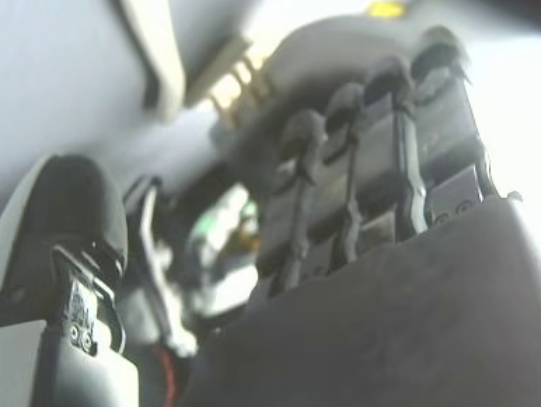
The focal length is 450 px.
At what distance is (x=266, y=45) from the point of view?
0.37 metres

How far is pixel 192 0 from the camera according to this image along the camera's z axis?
287 mm

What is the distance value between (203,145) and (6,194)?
0.841ft

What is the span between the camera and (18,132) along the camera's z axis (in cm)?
35.7

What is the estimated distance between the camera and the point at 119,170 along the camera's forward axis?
584 millimetres

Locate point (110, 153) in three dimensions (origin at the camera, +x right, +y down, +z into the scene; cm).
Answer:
(-17.5, -5.5, 50.2)

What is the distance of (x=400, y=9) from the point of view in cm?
46.6

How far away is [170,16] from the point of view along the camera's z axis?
0.29 meters

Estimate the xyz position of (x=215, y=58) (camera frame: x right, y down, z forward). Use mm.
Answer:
(-47, -124, 386)

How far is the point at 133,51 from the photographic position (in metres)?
0.32

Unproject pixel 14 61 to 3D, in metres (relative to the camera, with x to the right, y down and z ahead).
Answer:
(-0.149, -0.083, 0.266)

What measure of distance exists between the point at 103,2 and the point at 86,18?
1.6 centimetres

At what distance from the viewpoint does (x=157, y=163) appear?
63.1cm

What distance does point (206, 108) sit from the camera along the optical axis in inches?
19.72
